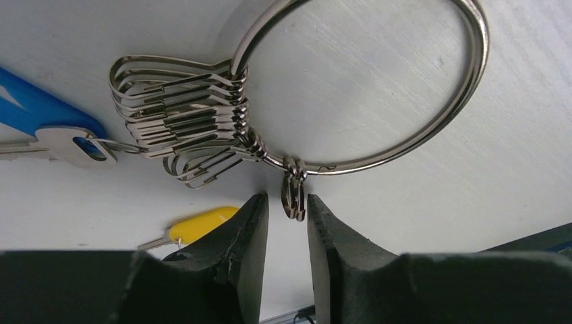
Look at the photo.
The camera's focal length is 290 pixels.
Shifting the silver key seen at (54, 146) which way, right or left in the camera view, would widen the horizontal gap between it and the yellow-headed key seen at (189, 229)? left
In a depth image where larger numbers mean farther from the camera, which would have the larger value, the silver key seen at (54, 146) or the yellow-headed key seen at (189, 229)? the yellow-headed key
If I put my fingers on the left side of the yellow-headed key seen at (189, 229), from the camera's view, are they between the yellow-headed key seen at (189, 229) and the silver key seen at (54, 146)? yes
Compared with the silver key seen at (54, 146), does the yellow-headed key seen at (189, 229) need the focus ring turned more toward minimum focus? no
